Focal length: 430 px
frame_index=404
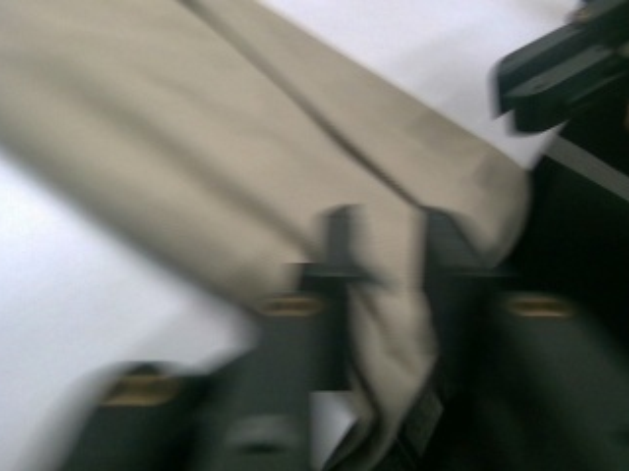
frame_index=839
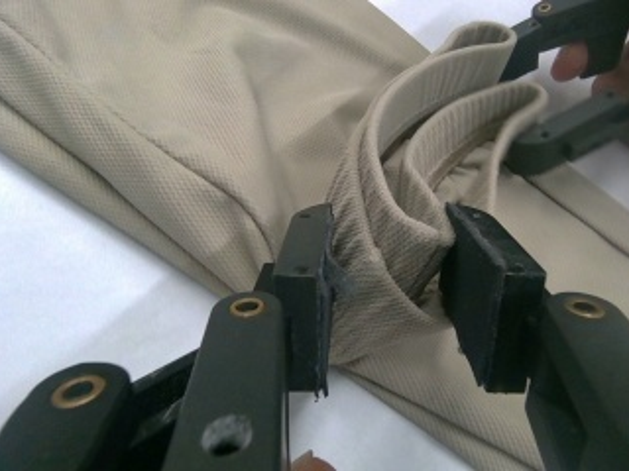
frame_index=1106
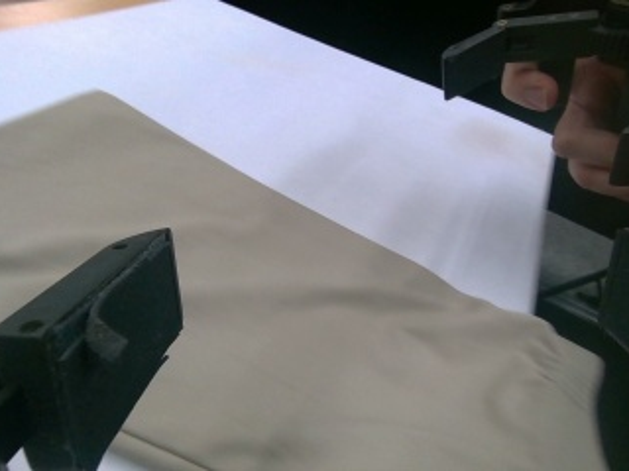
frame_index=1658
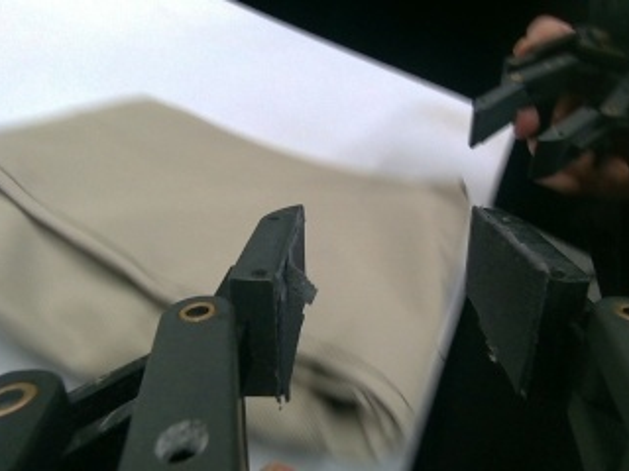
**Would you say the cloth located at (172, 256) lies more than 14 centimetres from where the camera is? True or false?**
True

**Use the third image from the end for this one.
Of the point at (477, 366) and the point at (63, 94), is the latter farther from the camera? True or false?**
True

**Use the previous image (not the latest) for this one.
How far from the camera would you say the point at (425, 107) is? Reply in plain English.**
The depth is 45.7 centimetres.

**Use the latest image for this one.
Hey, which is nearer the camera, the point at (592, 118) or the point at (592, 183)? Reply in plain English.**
The closer one is the point at (592, 118).

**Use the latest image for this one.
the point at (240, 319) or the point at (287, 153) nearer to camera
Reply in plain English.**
Closer: the point at (240, 319)

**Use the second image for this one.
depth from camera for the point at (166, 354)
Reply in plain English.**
Close to 9.7 centimetres.

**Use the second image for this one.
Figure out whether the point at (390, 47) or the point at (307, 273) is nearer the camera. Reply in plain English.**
The closer one is the point at (307, 273).

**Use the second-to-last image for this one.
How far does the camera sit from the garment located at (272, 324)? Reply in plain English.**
It's 22.3 centimetres away.

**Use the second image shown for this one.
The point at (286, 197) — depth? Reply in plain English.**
I'd estimate 13.7 centimetres.

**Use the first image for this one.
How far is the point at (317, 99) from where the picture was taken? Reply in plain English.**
Its depth is about 23.3 centimetres.

